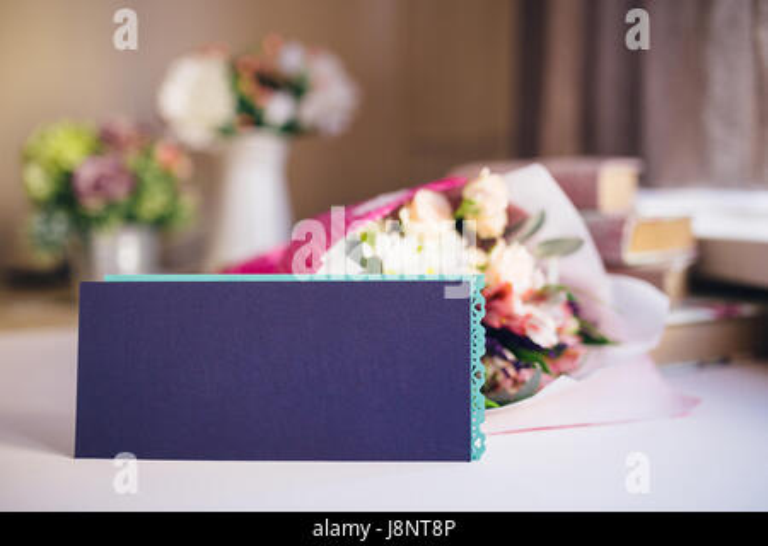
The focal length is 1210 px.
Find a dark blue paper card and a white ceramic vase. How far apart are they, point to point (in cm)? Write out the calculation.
Dark blue paper card: at (280, 369), depth: about 74.7 cm
White ceramic vase: at (250, 200), depth: about 154.5 cm
Offset across the image: about 18.6 cm
Depth offset = 154.5 - 74.7 = 79.8 cm
Total distance = sqrt(offset across the image^2 + depth offset^2) = sqrt(18.6^2 + 79.8^2) = 81.9 cm
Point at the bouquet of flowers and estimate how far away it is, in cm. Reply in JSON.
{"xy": [506, 265], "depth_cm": 81.8}
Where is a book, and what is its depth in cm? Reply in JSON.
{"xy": [582, 178], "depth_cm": 104.9}
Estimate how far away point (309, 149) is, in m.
1.836
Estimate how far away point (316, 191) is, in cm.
184.3
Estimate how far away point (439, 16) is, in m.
1.768
